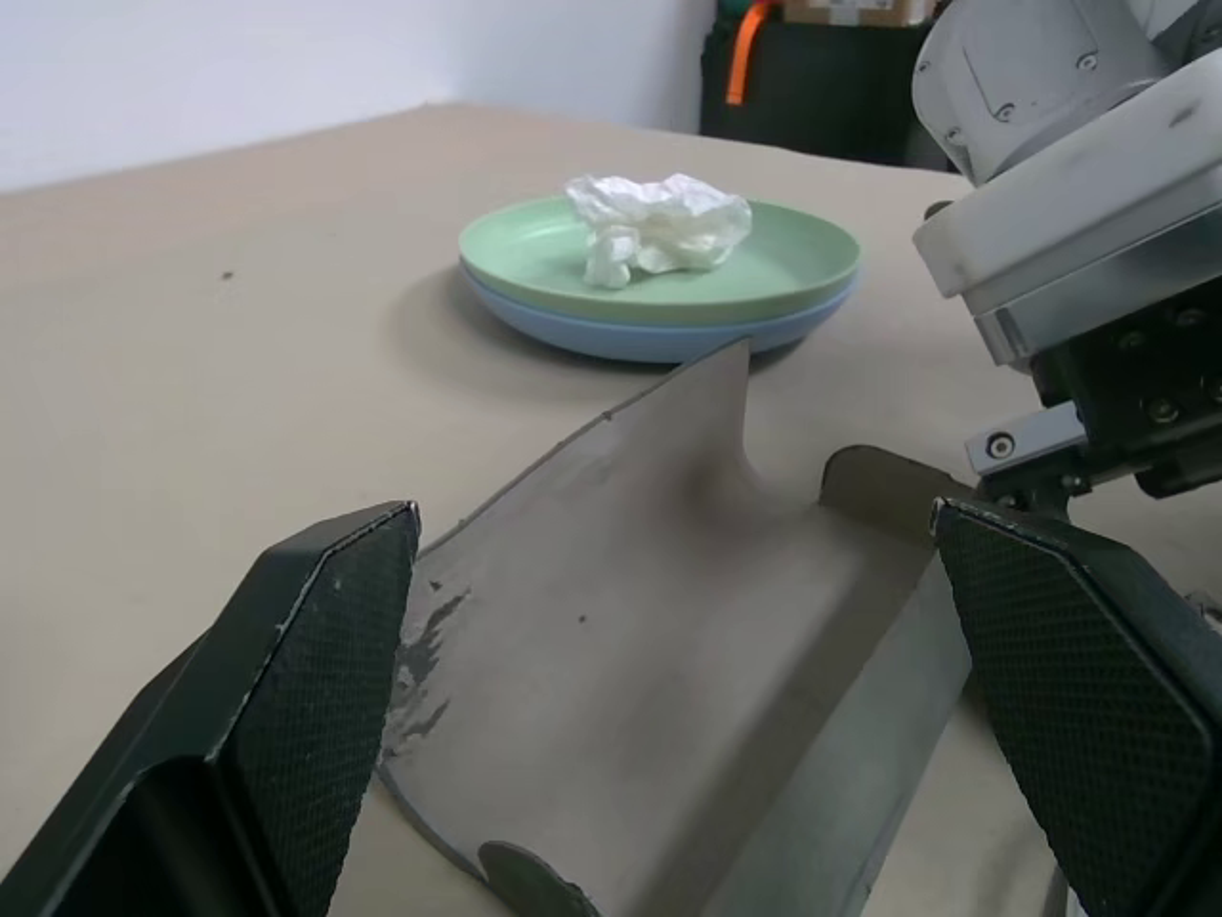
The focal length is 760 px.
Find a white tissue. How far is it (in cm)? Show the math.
Location: (676, 224)
Opposite edges: (590, 234), (747, 203)
Span in the image = sqrt((747 - 590)**2 + (234 - 203)**2) = 160 px
Actual span ~ 8.3 cm
Distance from the camera = focal length * actual span / span in the image = 760 * 8.3 / 160 = 39.4 cm
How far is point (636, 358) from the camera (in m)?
0.32
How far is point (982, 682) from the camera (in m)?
0.09
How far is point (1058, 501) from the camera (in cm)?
15.9
